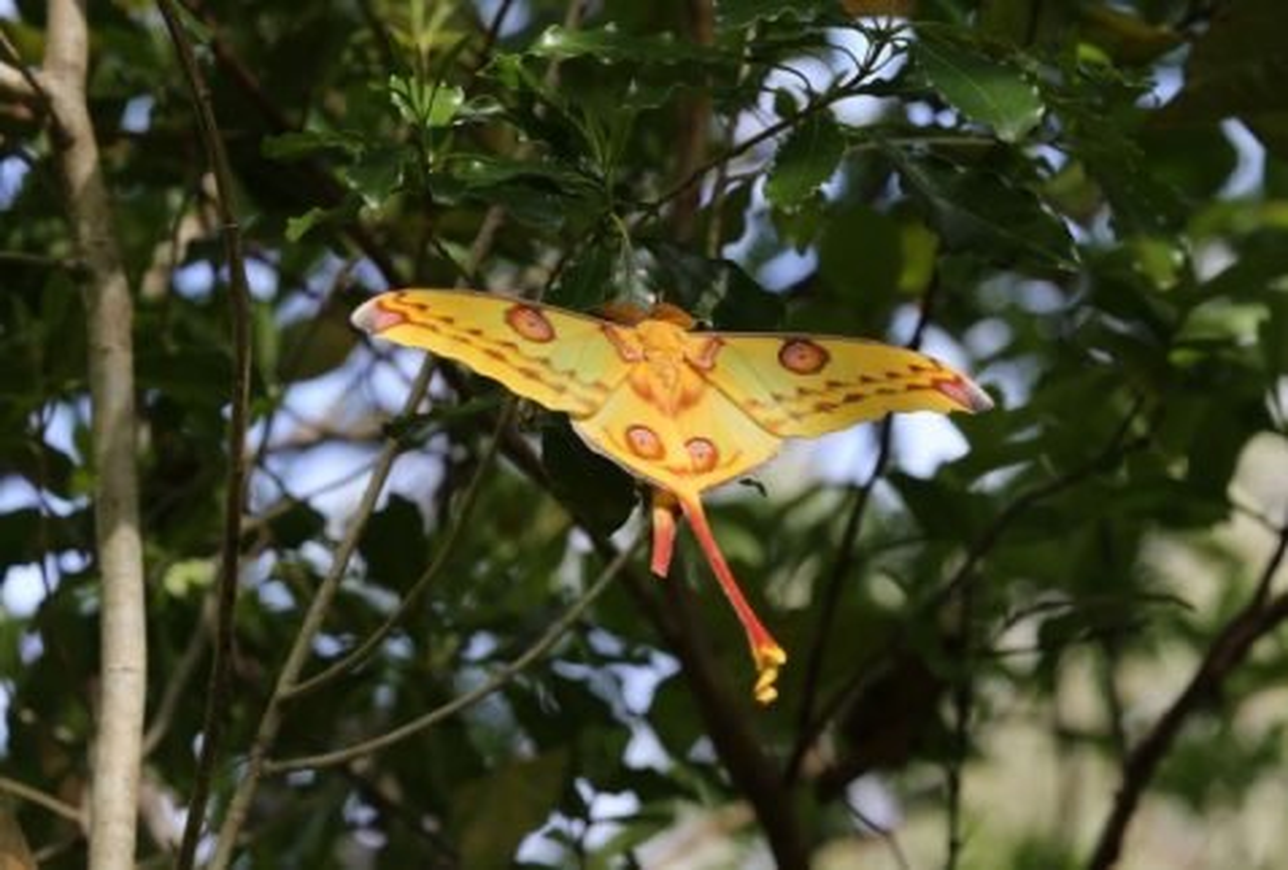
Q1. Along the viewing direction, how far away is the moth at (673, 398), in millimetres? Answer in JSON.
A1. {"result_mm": 936}

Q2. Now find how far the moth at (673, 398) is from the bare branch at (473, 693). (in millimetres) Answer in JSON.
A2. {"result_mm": 195}

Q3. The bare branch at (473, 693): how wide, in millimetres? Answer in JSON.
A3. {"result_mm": 4}

